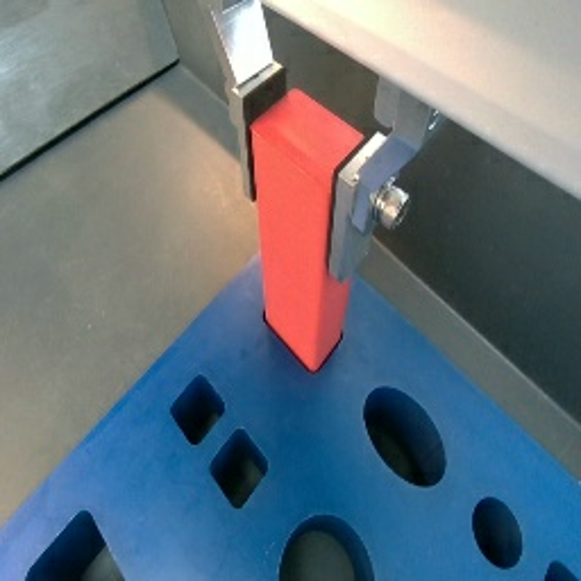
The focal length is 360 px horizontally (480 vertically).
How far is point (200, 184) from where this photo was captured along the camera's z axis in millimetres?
327

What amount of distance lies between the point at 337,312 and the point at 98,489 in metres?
0.13

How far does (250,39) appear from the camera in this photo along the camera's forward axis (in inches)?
4.66

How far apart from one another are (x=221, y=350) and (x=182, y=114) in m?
0.25

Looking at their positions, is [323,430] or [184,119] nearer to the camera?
[323,430]

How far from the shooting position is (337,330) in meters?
0.19

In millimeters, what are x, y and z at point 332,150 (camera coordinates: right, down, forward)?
(16, -34, 115)

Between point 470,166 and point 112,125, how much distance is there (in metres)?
0.33

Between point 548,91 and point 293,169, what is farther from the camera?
point 293,169

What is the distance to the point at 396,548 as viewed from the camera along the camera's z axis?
16.1cm

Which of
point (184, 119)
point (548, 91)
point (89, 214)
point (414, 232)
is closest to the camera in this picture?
point (548, 91)

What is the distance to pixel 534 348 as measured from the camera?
0.797 feet

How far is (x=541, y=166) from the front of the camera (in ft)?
0.22

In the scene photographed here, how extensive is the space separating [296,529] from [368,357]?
79 mm

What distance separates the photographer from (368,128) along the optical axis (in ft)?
0.89

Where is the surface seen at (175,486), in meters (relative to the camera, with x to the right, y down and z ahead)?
(-0.052, 0.071, 0.170)

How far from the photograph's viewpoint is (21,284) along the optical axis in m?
0.28

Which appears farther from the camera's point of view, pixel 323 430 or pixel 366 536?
pixel 323 430

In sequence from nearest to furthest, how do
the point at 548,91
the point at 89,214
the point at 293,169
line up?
the point at 548,91 < the point at 293,169 < the point at 89,214

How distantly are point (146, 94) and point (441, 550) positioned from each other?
15.91 inches

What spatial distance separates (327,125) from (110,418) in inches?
6.11

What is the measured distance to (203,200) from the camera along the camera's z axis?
0.32 meters

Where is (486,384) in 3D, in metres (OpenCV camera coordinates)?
(0.143, 0.050, 0.247)
